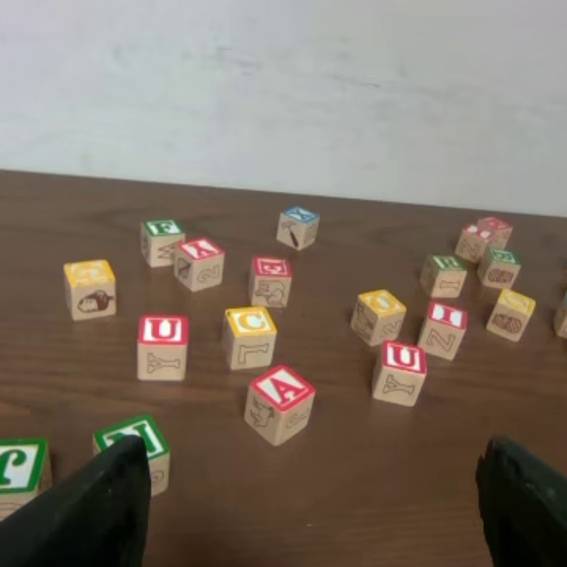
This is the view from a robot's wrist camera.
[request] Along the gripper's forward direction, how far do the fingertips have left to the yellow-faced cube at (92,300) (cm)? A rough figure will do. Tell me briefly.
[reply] Around 25 centimetres to go.
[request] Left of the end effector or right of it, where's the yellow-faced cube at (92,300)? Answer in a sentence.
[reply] I'm going with left.
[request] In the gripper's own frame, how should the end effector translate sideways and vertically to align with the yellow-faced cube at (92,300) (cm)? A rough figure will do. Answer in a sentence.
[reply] Go 15 centimetres left and 10 centimetres down.
